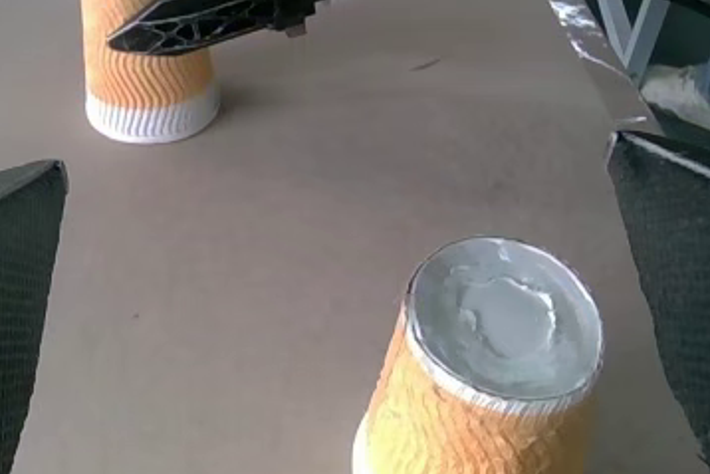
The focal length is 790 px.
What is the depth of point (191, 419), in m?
0.271
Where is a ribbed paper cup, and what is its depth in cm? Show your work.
Location: (478, 411)
Endpoints: (382, 375), (587, 448)
Size in pixels = √((587 - 382)² + (448 - 375)²) = 218 px
Actual size ≈ 5.5 cm
Depth = focal length · actual size / size in pixels = 790 · 5.5 / 218 = 19.9 cm
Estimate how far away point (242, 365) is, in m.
0.286
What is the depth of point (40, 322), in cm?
9.1
